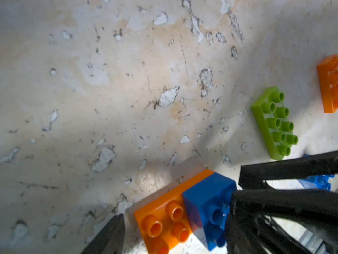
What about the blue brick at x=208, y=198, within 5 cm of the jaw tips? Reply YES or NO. YES
